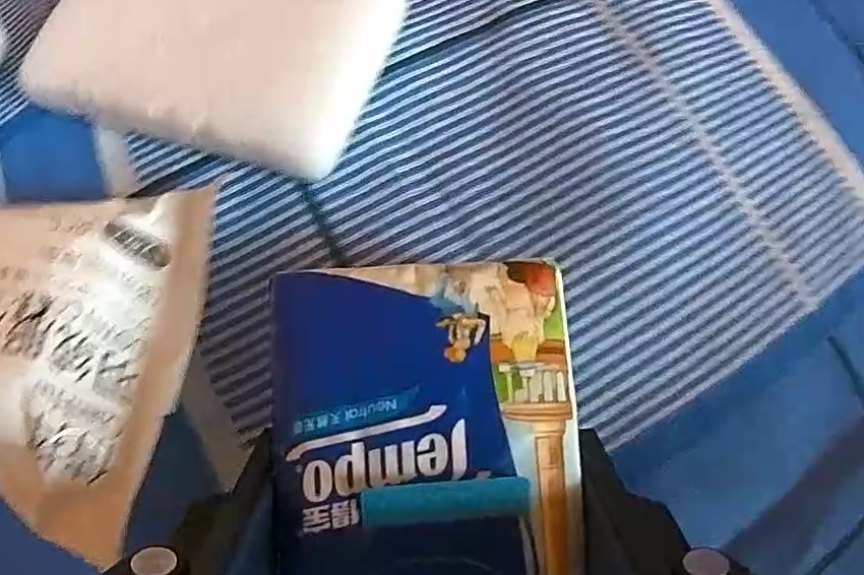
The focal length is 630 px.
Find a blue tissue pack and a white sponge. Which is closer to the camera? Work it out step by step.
Blue tissue pack: at (427, 380), depth ~ 9.9 cm
White sponge: at (212, 45), depth ~ 13.6 cm
Comparison: 9.9 < 13.6
Closer to the camera: blue tissue pack
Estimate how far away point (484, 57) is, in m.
0.151
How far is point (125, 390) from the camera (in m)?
0.103
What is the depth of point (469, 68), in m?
0.150
